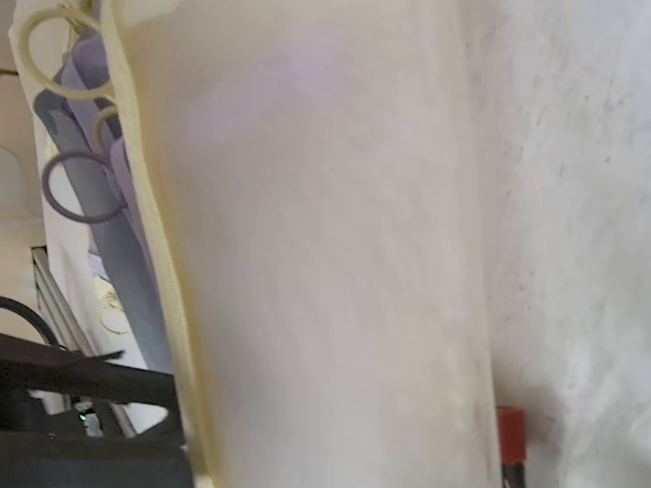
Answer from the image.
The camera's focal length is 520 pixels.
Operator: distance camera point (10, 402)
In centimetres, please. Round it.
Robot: Around 20 centimetres.
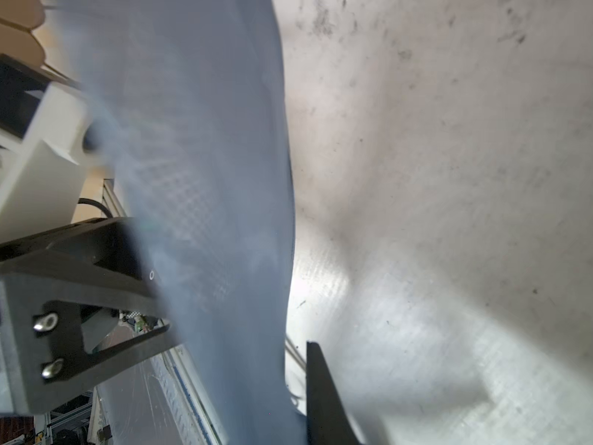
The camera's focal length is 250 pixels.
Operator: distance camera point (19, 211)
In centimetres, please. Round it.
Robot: Around 12 centimetres.
